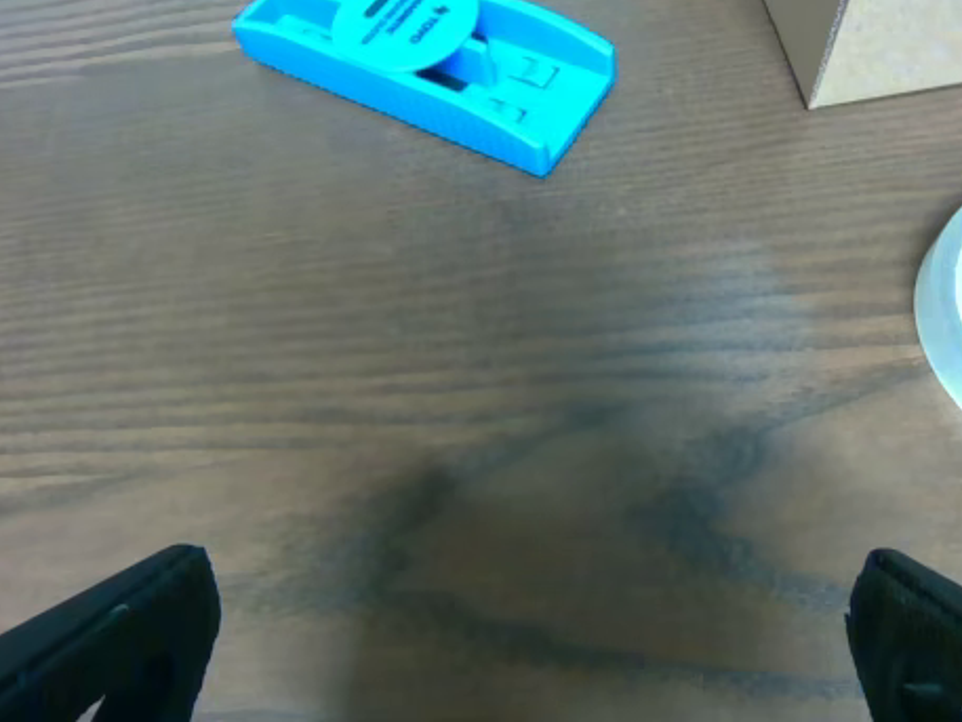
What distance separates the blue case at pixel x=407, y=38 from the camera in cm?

23.6 centimeters.

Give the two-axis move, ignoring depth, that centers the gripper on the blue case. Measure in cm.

Left by 4.1 centimeters, then up by 6.3 centimeters.

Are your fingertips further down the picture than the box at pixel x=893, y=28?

Yes.

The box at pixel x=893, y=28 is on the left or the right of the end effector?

Right.

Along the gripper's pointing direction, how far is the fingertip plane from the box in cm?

16.4 centimeters.

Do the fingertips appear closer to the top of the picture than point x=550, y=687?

Yes.

